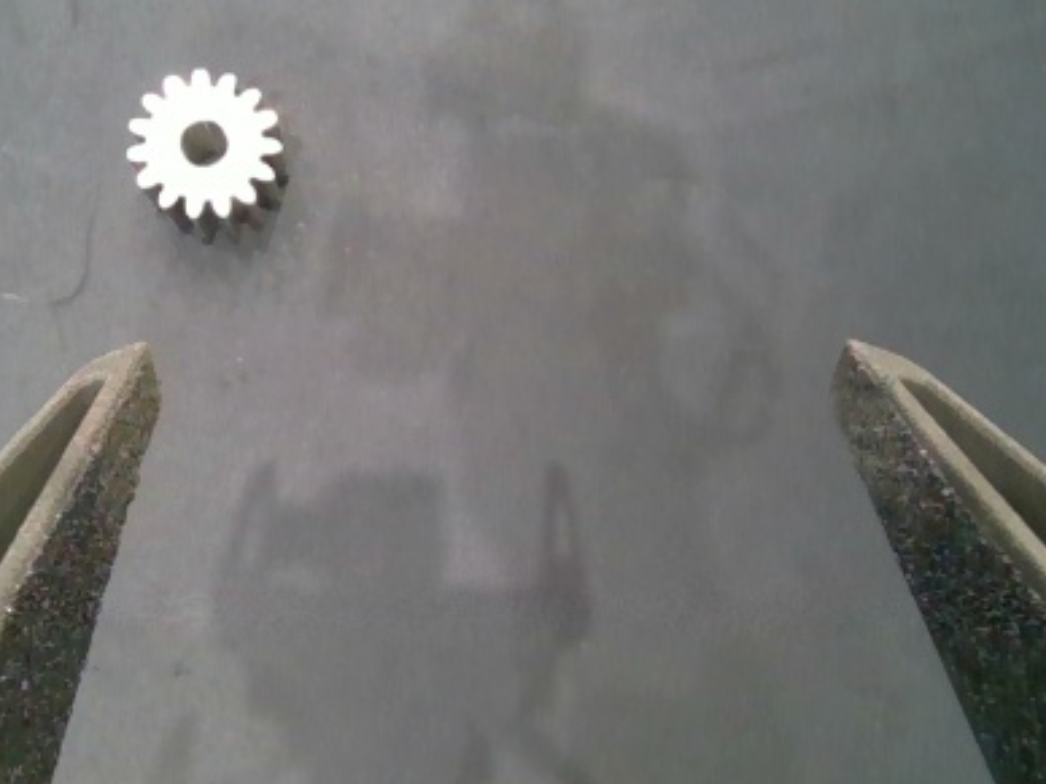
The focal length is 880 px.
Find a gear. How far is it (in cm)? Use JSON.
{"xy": [206, 152], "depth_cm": 30.4}
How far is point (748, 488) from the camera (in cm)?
31.9
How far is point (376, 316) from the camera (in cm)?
31.5
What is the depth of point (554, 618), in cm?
31.2
